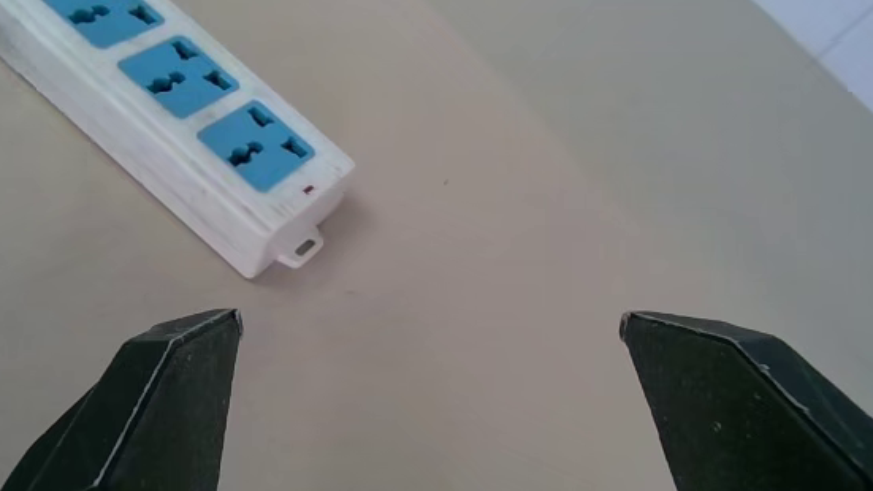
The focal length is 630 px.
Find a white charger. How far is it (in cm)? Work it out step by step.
Position in the image: (163, 98)
Endpoints: (72, 121), (175, 6)
Size in the image = √((175 − 72)² + (121 − 6)²) = 154 px
Real size ≈ 6.1 cm
Distance from the camera = focal length × real size / size in the image = 630 × 6.1 / 154 = 25.0 cm
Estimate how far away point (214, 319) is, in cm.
9.3
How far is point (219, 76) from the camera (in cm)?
24.6
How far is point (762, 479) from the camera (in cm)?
6.9
